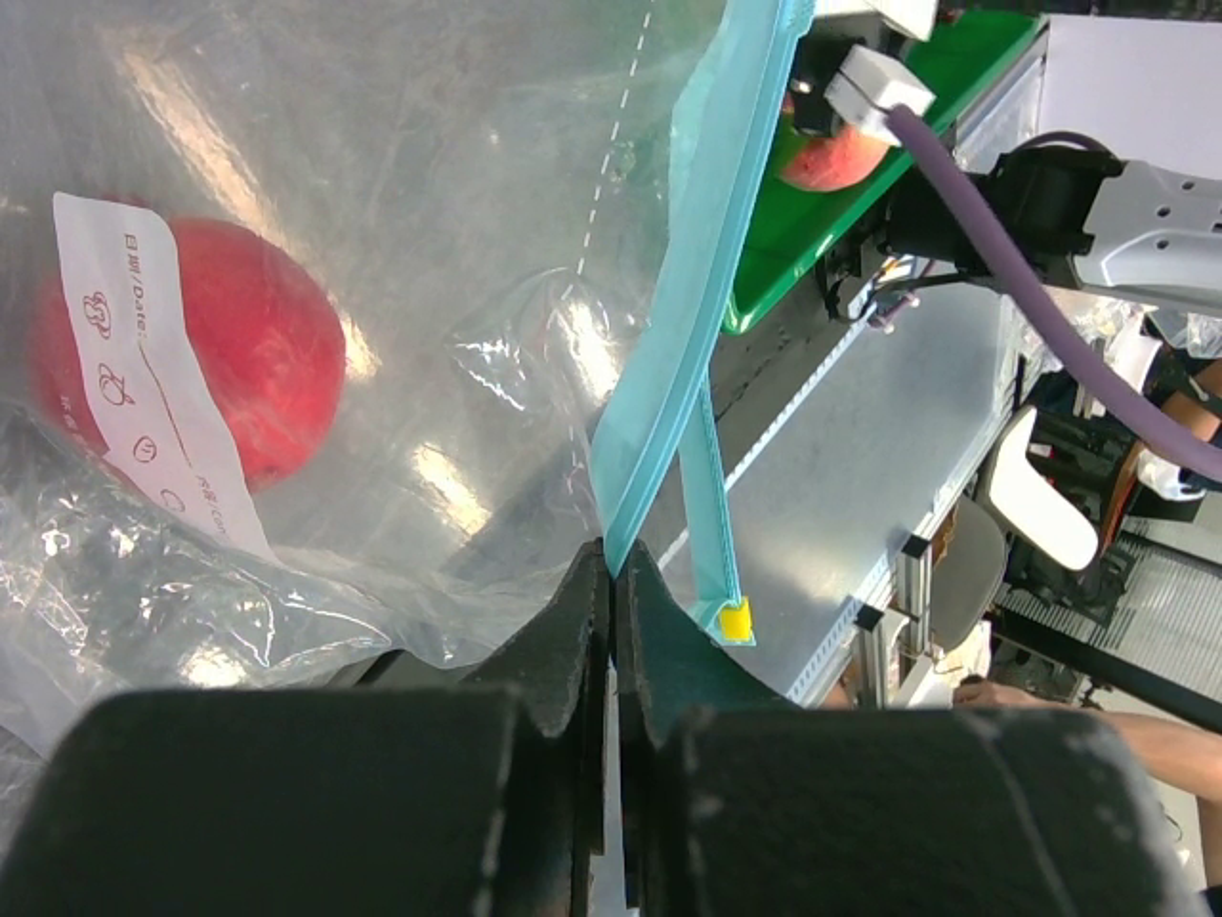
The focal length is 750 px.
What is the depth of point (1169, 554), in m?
3.573
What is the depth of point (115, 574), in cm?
25.3
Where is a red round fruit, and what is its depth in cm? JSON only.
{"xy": [264, 333], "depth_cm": 20.4}
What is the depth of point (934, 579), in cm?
144.9
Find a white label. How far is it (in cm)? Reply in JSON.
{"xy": [155, 411], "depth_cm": 19.6}
